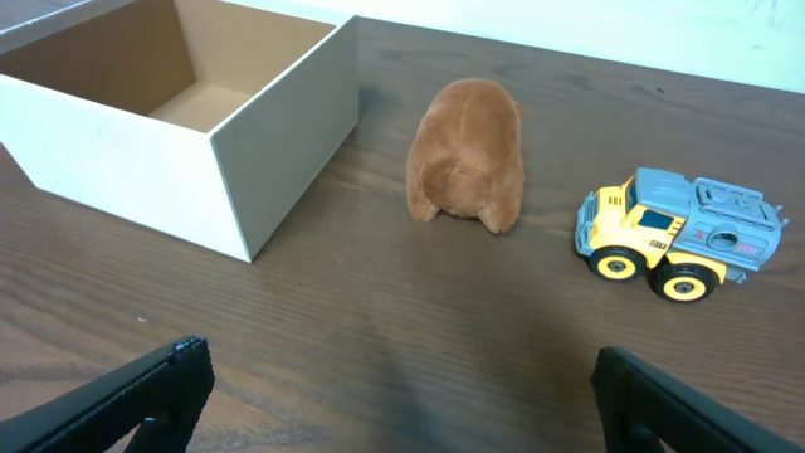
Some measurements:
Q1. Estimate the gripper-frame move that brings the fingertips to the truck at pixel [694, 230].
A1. right 0.175 meters, down 0.032 meters and forward 0.147 meters

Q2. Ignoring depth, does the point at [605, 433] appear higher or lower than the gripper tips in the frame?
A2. lower

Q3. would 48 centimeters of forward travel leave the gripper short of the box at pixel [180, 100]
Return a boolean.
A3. false

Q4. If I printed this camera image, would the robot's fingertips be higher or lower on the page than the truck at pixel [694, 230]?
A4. lower

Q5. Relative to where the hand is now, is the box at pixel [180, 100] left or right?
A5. left

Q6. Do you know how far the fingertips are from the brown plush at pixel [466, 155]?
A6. 0.194 meters

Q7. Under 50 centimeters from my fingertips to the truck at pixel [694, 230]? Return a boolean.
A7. true

